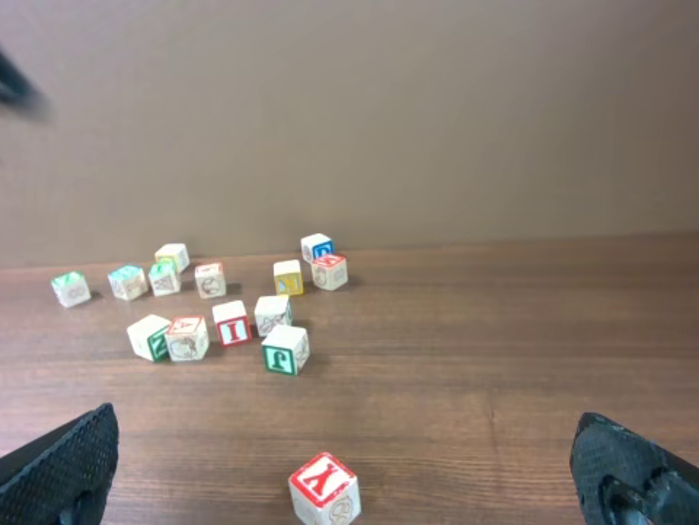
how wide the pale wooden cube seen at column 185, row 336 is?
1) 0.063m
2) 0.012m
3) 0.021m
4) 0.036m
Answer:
4)
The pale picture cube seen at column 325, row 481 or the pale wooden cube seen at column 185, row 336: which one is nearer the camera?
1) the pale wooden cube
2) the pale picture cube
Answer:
2)
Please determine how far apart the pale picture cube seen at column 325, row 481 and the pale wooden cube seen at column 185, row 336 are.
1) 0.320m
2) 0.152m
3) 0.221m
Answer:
3)
